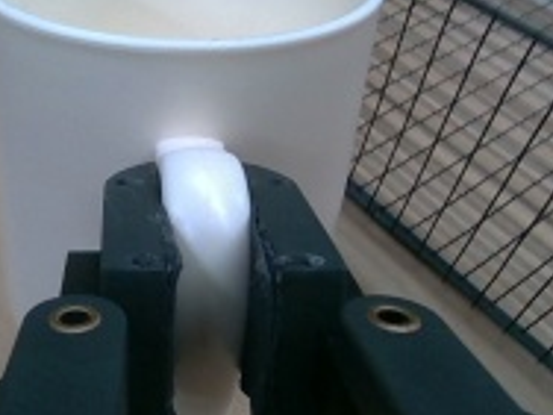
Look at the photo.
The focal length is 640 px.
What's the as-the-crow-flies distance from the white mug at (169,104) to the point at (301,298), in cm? ~3.7 centimeters
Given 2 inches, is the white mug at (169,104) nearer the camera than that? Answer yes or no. No
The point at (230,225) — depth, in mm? About 84 millimeters from the camera.
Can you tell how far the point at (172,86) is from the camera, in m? The depth is 0.094 meters.
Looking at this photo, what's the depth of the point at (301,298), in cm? 7.7 centimeters.
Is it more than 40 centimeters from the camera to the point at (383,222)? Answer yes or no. No
